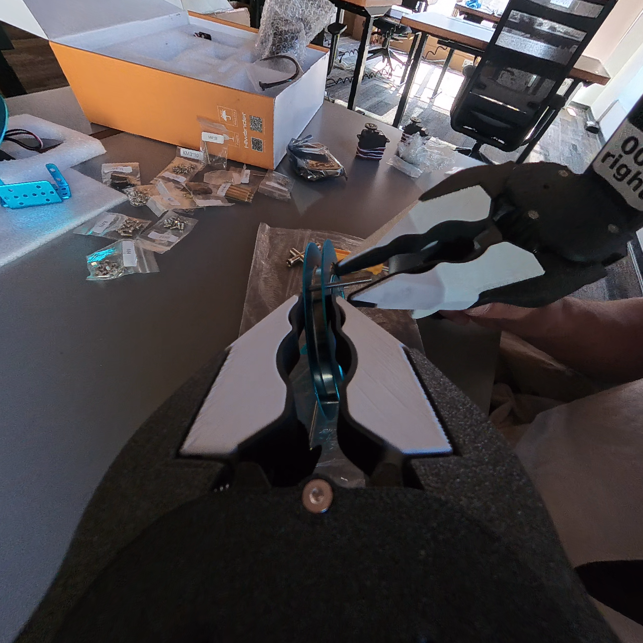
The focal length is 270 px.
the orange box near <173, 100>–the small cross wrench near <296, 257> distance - 27.6 cm
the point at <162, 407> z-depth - 7.4 cm
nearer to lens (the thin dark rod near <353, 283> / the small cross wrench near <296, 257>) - the thin dark rod
